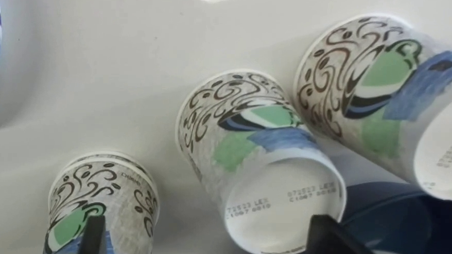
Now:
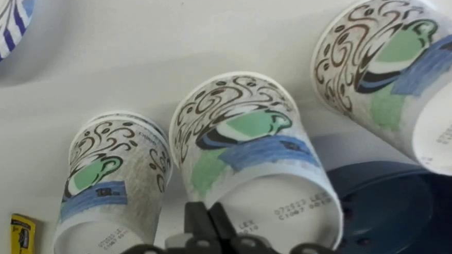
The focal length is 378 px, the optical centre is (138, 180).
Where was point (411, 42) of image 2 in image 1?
[396, 64]
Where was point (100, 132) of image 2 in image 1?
[79, 176]
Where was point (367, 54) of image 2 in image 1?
[352, 78]
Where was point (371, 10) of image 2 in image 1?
[349, 32]
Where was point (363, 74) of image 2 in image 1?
[350, 99]
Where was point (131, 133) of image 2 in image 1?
[112, 175]
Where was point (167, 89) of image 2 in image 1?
[147, 126]
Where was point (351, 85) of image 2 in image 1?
[338, 110]
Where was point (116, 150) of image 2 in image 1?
[98, 196]
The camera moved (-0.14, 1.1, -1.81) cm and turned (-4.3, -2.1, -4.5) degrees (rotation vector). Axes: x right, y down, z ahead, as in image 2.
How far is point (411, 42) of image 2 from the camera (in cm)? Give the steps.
In image 1: (396, 64)
Lens distortion: small
Corrected for the turn = (396, 64) rotated by (4.3, 2.1, 4.5) degrees = (434, 51)
Disparity in x = 434 − 411 = 23 px
Pixels from centre = 434 − 138 = 296 px
Depth = (focal length × move right − pixels from centre × move ahead) ÷ disparity = (378 × (-0.14) − 296 × (-1.81)) ÷ 23 = (-52.92 − (-535.76)) ÷ 23 = 482.84 ÷ 23 = 21.0 cm
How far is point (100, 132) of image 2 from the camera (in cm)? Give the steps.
In image 1: (79, 176)
Lens distortion: small
Corrected for the turn = (79, 176) rotated by (4.3, 2.1, 4.5) degrees = (95, 144)
Disparity in y = 144 − 132 = 12 px
Pixels from centre = 144 − 180 = -36 px
Depth = (focal length × move down − pixels from centre × move ahead) ÷ disparity = (378 × 1.1 − (-36) × (-1.81)) ÷ 12 = (415.8 − 65.16) ÷ 12 = 350.64 ÷ 12 = 29.2 cm
